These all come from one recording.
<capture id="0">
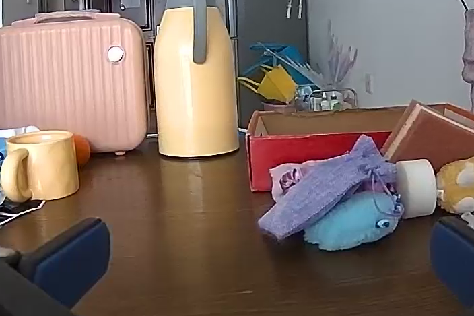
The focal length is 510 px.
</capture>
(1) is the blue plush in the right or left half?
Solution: Right
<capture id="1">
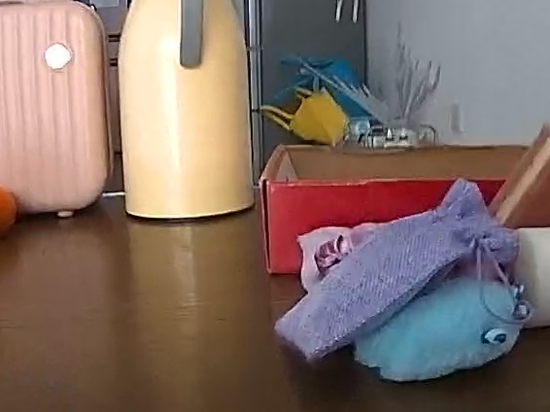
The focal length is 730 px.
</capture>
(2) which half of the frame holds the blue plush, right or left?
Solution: Right
